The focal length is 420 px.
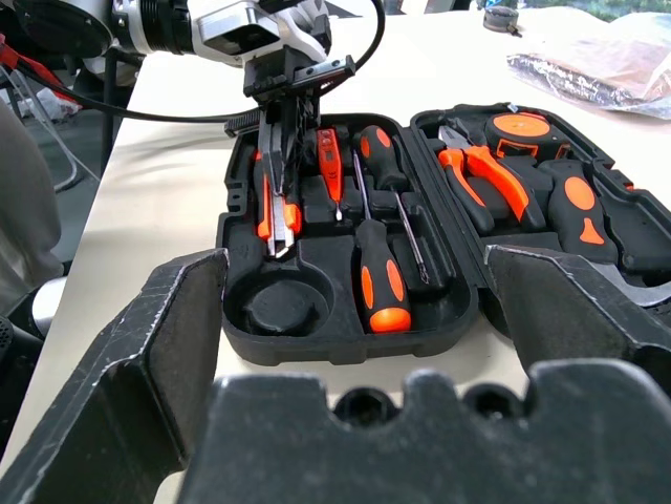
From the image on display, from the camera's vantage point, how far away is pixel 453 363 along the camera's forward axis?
229mm

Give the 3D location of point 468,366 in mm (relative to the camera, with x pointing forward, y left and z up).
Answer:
(228, -77, -65)

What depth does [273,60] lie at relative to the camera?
0.970 ft

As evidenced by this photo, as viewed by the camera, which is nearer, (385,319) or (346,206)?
(385,319)

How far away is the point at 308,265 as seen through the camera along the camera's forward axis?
254 millimetres

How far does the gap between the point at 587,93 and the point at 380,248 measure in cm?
35.7

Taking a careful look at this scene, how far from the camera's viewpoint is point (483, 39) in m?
0.687

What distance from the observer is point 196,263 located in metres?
0.082

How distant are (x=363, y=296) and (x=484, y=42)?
60.8 centimetres

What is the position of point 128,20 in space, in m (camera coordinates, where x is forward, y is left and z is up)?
(0.296, 0.142, 0.162)

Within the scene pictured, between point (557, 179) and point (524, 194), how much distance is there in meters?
0.041

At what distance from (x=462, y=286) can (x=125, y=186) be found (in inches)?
11.14

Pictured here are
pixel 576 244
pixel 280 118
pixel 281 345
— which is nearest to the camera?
pixel 281 345

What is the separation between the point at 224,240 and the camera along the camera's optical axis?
0.871 ft

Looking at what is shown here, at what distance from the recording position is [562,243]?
258 mm

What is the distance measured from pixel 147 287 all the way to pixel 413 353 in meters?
0.173

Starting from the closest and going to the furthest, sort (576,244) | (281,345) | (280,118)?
(281,345) < (576,244) < (280,118)

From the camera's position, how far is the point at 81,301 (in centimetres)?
26.1

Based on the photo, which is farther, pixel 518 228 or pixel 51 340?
pixel 518 228

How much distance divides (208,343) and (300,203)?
224 mm

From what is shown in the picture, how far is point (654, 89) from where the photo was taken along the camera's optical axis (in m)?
0.430

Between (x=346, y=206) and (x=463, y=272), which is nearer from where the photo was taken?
(x=463, y=272)

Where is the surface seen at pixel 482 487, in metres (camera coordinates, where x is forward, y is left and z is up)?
(0.038, -0.014, -0.022)
